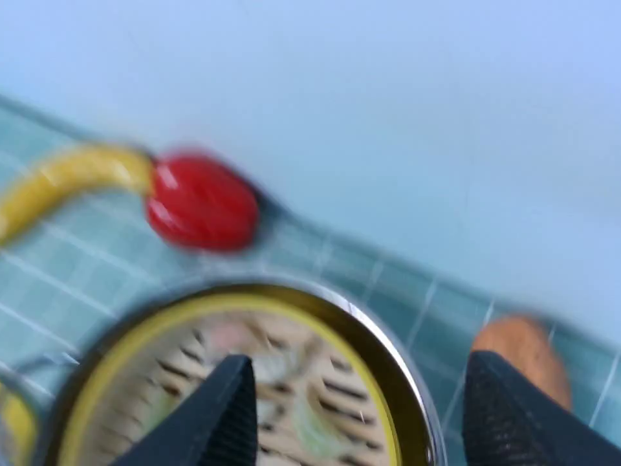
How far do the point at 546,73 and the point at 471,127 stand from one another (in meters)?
0.063

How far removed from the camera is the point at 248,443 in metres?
0.109

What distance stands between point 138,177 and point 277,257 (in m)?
0.131

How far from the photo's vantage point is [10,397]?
0.478 metres

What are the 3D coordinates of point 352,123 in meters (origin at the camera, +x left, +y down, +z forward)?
(-0.025, -0.065, 0.352)

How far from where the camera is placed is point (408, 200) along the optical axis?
0.400m

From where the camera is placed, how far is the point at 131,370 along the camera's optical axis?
37.7 centimetres

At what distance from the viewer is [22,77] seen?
21.98 inches

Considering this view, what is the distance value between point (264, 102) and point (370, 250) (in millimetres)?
163

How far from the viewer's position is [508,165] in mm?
315

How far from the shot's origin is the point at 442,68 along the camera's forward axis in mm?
268

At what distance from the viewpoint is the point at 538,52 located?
23.2cm

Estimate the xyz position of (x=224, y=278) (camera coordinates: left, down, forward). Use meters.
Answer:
(0.055, 0.029, 0.380)

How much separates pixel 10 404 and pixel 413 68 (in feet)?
1.339

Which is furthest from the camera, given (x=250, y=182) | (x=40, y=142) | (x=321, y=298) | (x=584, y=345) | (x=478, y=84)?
(x=40, y=142)

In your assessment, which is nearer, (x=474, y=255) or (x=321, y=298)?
(x=321, y=298)

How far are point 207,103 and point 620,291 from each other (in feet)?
1.002

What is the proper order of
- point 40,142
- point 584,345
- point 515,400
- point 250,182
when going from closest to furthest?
1. point 515,400
2. point 584,345
3. point 250,182
4. point 40,142

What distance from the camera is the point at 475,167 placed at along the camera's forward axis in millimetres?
331

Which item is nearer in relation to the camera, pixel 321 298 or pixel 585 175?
pixel 585 175

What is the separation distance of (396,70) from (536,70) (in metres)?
0.070

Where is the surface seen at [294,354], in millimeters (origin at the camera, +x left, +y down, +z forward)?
(10, 73, 353)

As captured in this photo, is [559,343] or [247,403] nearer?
[247,403]
